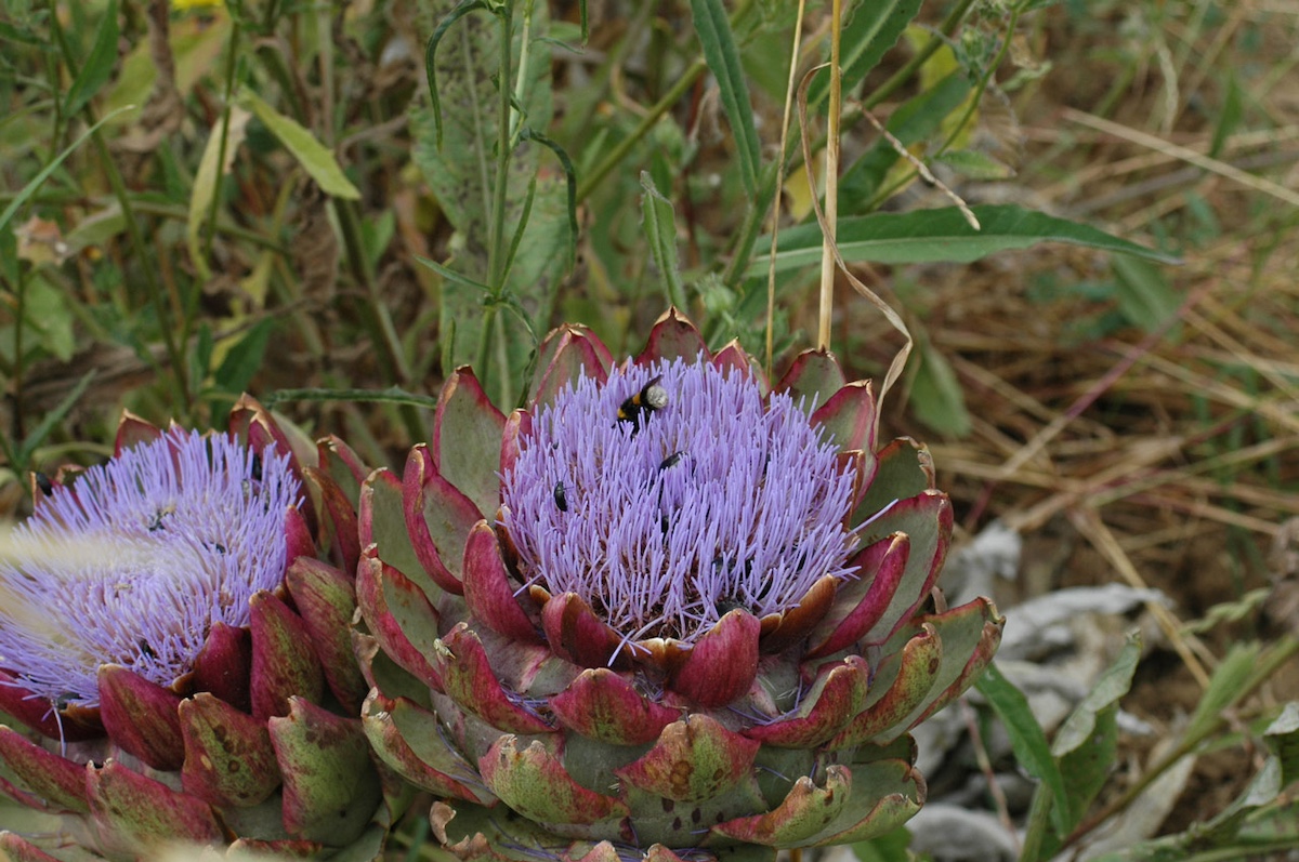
The green leaf at (940,237) appears at a camera distance of 0.46 meters.
A grasp on the lavender floret at (678,500) requires a jaw opening of about 0.07 meters.
The distance of the lavender floret at (678,500) from the green leaf at (940,237) is about 0.11 meters.
The real-world length of the green leaf at (940,237) comes to approximately 0.10 meters.
